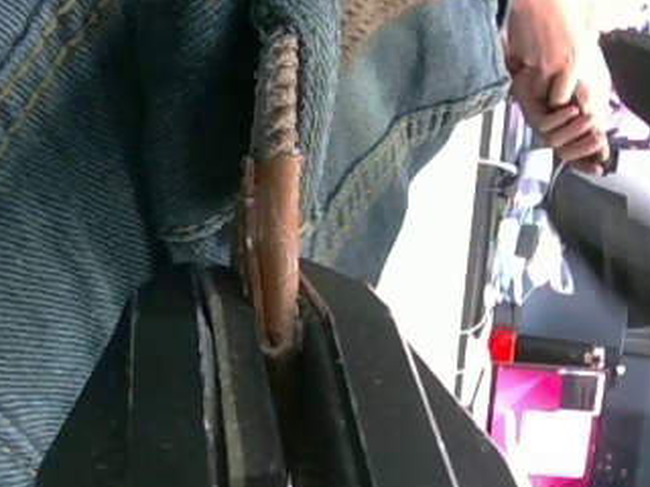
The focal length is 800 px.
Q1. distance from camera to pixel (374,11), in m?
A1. ~0.166 m

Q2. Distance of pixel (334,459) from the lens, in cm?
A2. ~6.5 cm

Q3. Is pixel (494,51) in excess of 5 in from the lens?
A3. yes

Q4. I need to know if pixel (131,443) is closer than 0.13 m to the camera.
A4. yes

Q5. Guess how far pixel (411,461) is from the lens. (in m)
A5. ~0.063 m

